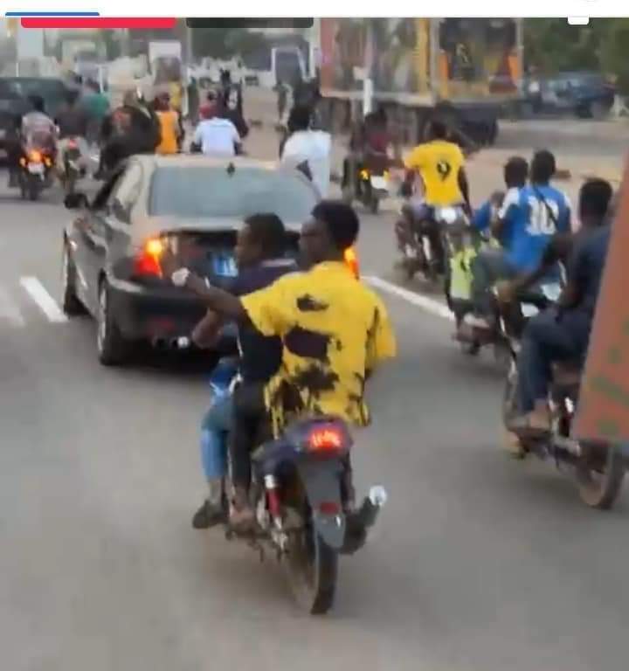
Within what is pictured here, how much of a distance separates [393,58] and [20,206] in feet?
67.5

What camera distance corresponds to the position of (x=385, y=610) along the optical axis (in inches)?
286

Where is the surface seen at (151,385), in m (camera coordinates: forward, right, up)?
(12.41, -1.07, -0.33)

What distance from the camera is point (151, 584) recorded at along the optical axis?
756 cm

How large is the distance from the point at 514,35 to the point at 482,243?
32.8m

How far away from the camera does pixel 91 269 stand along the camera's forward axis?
45.8 feet

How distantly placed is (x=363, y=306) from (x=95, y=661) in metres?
1.69

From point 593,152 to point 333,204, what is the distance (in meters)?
34.9

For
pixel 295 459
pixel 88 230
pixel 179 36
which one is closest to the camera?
pixel 295 459

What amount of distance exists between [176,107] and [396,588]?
3189cm

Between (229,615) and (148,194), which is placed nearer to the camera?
(229,615)

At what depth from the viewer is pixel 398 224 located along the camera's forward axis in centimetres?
1825

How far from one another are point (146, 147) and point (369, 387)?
35.5 feet

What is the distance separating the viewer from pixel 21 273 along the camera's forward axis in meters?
19.0

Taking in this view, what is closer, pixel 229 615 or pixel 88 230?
pixel 229 615

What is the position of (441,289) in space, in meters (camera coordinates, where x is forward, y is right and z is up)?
(18.00, 1.22, 0.44)

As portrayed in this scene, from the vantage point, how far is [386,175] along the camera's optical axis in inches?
1065

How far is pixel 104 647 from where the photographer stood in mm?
6641

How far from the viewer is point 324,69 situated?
53.2m

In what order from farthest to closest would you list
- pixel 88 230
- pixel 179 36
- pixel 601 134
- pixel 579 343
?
pixel 179 36 → pixel 601 134 → pixel 88 230 → pixel 579 343

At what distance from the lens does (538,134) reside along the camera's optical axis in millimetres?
51094

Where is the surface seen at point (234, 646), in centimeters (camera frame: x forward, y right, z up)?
(670, -28, -111)

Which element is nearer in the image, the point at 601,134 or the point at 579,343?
the point at 579,343
